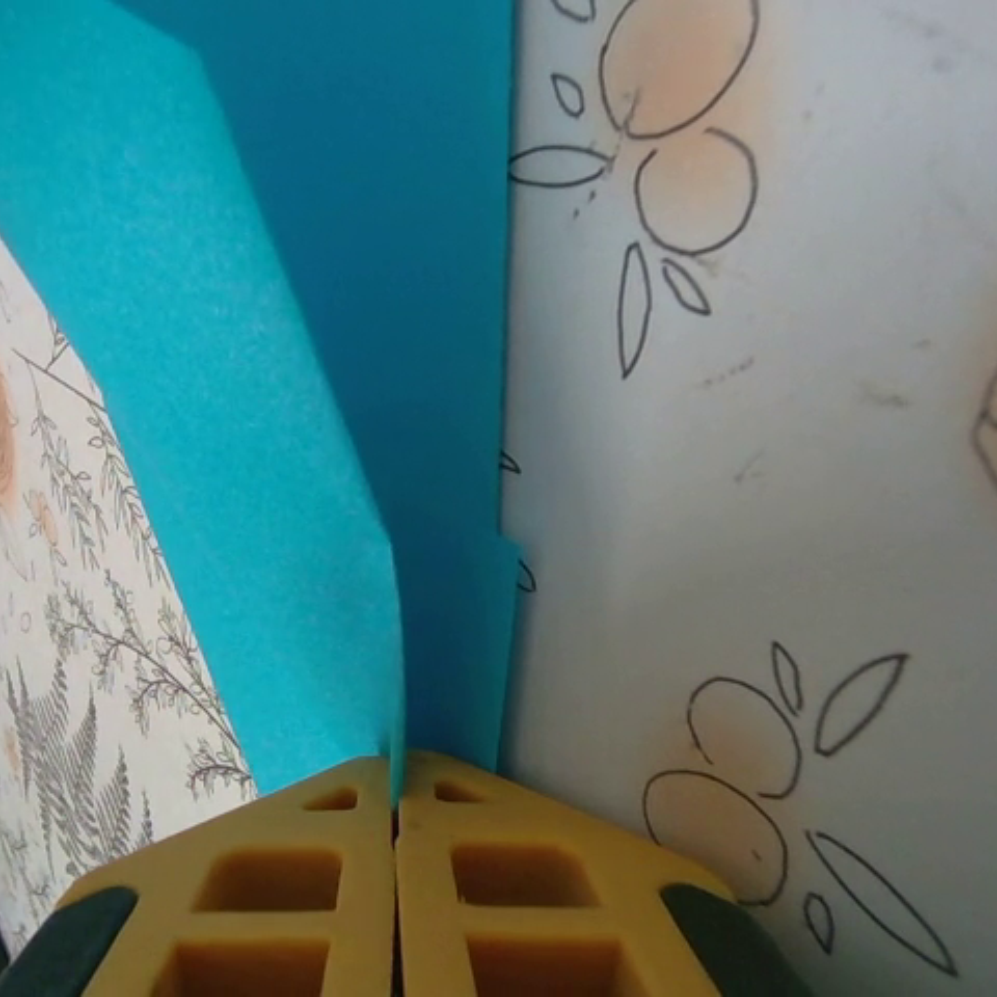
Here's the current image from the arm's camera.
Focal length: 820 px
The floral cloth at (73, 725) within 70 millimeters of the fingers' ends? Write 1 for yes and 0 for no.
0

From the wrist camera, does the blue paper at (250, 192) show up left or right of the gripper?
left

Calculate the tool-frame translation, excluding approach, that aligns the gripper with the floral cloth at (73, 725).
84 millimeters left; 76 millimeters down

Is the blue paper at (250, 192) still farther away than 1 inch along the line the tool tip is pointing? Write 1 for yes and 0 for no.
0

